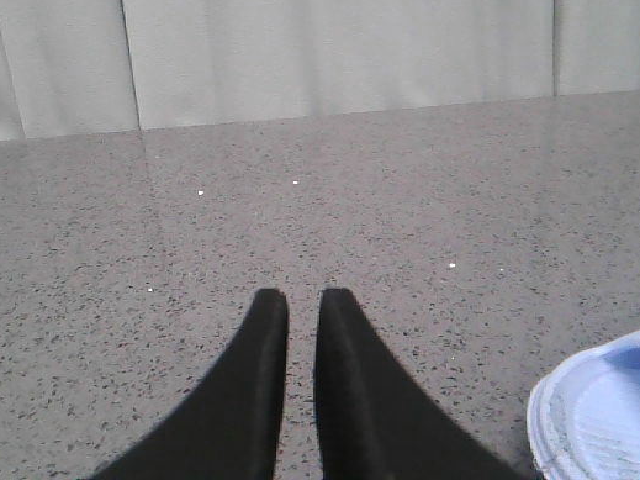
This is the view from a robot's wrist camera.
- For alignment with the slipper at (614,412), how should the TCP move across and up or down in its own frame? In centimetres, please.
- 10 centimetres right, then 8 centimetres down.
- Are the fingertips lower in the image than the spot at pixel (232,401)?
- No.
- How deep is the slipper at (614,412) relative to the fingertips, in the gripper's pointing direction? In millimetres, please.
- Approx. 61 millimetres.
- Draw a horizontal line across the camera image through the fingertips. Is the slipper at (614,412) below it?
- Yes.
